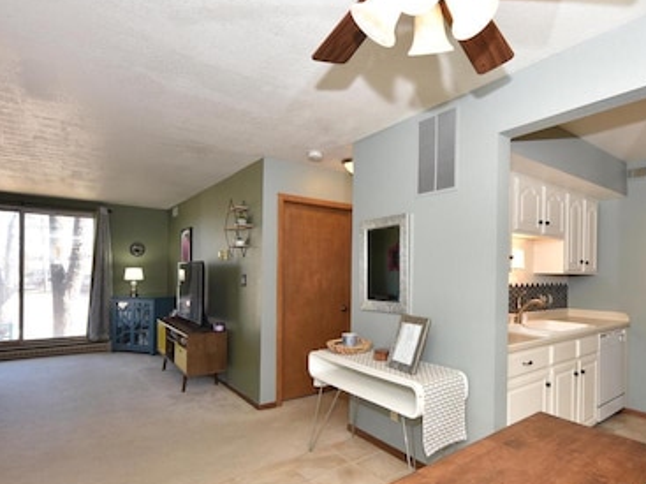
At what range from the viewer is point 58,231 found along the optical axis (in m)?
7.52

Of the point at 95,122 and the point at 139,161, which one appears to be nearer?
the point at 95,122

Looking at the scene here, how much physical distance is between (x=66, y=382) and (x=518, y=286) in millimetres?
5267

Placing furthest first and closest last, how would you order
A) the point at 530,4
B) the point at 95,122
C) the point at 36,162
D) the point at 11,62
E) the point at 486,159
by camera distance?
the point at 36,162 → the point at 95,122 → the point at 11,62 → the point at 486,159 → the point at 530,4

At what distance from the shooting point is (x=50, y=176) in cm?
568

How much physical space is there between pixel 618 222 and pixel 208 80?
363cm

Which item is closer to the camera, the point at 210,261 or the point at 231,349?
the point at 231,349

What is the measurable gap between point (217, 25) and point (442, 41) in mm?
1174

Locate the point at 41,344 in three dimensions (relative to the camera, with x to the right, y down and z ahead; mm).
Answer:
(-4072, 1613, 7180)

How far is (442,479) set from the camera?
0.90 m

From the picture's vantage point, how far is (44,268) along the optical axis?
7.39m

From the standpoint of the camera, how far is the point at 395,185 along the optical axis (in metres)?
2.88

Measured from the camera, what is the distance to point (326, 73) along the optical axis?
2.29m

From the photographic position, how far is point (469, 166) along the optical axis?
2276 millimetres

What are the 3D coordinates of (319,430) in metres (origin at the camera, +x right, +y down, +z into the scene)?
(0.02, 1.58, 3.32)

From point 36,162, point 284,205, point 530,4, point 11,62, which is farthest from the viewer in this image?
point 36,162

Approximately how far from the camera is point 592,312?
343 cm

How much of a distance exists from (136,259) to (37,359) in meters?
1.98

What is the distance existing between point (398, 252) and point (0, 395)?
4611 mm

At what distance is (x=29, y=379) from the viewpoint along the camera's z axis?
18.5 feet

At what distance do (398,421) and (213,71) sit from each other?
2.47 m

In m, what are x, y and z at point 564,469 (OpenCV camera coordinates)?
(0.62, 0.59, 0.88)

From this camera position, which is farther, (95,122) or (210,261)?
(210,261)
